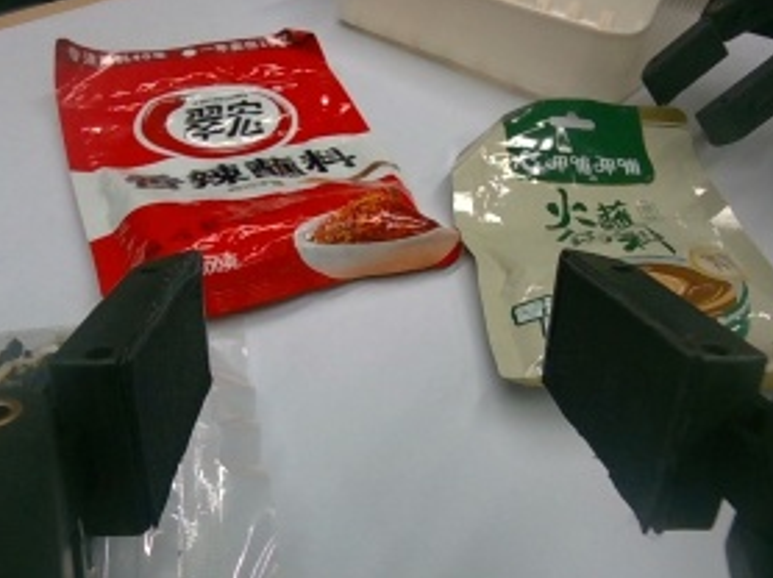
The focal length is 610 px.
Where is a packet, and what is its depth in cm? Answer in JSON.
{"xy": [229, 162], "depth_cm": 29.9}
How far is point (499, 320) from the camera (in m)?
0.231
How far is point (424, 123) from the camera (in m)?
0.346
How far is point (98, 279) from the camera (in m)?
0.233
